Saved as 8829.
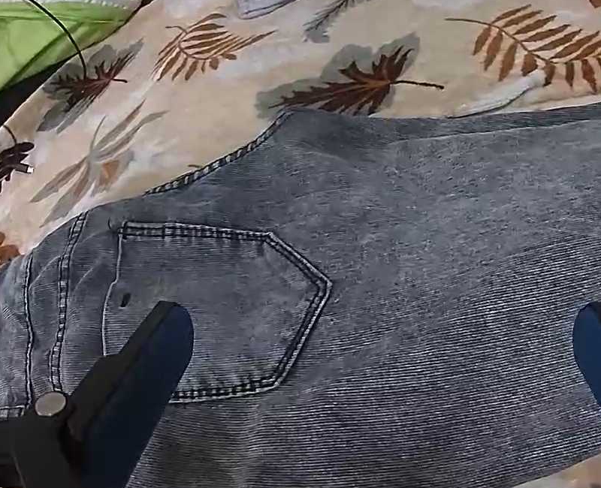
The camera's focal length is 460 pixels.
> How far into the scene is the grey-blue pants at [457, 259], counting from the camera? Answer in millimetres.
222
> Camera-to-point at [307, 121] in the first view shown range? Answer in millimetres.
300
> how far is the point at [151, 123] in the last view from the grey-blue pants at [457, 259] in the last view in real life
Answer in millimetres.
325
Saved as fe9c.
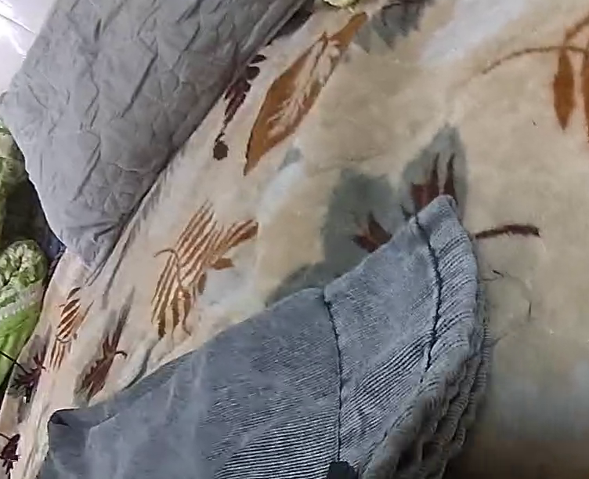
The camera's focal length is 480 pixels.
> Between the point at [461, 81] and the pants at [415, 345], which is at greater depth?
point at [461, 81]
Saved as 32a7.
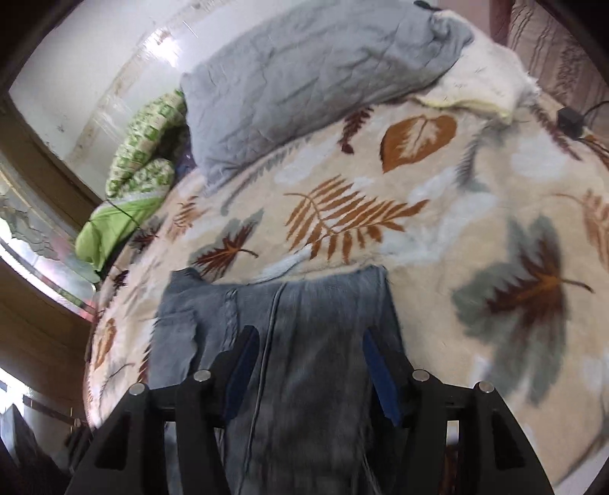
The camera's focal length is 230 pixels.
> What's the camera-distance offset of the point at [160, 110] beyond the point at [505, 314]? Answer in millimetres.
328
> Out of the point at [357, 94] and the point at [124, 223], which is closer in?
point at [357, 94]
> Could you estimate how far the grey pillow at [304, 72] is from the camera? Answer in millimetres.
303
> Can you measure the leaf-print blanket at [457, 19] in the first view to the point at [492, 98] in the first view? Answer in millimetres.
138
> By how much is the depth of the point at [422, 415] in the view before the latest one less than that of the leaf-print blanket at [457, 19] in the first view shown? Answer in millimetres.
252
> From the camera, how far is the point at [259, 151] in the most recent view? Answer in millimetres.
421
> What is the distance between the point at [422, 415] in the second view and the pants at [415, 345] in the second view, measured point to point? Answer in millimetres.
34
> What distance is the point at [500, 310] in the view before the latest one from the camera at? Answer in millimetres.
152
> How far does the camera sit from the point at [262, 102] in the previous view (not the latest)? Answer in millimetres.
449
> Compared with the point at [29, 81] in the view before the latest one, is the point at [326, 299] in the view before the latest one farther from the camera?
No
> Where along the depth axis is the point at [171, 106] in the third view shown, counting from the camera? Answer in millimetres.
456
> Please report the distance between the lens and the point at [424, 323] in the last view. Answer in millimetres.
150
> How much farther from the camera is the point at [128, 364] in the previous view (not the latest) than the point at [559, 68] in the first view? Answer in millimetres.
99
